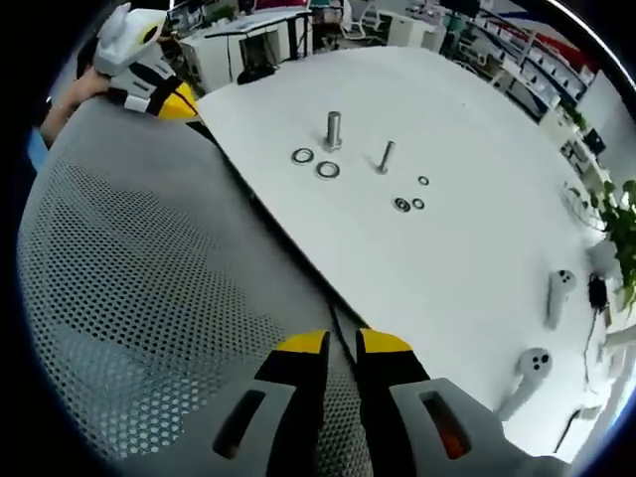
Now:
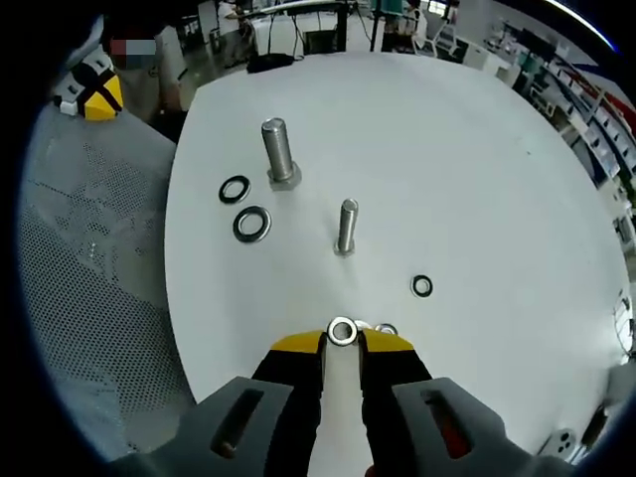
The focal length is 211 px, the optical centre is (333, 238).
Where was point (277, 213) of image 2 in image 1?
[339, 161]
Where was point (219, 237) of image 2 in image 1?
[308, 180]
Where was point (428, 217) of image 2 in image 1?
[412, 150]
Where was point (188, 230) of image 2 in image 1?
[280, 184]
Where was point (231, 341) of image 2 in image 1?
[347, 229]
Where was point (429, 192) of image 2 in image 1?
[408, 139]
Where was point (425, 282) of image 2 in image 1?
[424, 178]
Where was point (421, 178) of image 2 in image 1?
[401, 133]
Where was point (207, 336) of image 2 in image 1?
[330, 234]
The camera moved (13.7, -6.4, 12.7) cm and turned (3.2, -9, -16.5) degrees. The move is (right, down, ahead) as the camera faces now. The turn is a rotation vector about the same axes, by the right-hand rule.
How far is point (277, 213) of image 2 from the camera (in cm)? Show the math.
Same point in image 1: (339, 161)
Lens distortion: small
Corrected for the turn = (339, 161) rotated by (-3.2, 9, 16.5) degrees = (392, 182)
Parallax in x = 392 - 277 = 115 px
Pixels from centre = 392 - 333 = 59 px
Depth = (focal length * move right - pixels from centre * move ahead) / parallax = (211 * 13.7 - 59 * 12.7) / 115 = (2890.7 - 749.3) / 115 = 2141.4 / 115 = 18.6 cm
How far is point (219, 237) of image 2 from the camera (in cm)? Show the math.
Same point in image 1: (308, 180)
Lens distortion: too large to triangulate
Depth by eye ~ 17.0 cm
